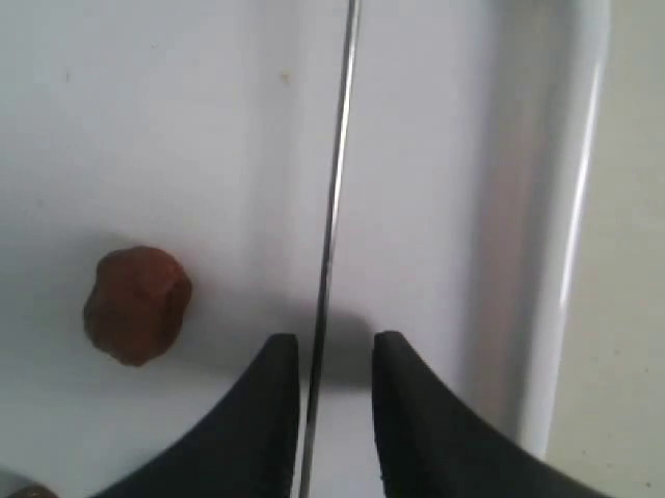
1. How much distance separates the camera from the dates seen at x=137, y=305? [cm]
That's 11.4 centimetres.
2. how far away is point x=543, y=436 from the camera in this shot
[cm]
12.7 centimetres from the camera.
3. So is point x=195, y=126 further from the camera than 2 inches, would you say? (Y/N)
Y.
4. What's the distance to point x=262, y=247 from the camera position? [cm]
I'd say 12.4 centimetres.
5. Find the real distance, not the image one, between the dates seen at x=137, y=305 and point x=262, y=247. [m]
Best guess: 0.031 metres.
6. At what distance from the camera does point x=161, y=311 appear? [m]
Estimated at 0.116 metres.
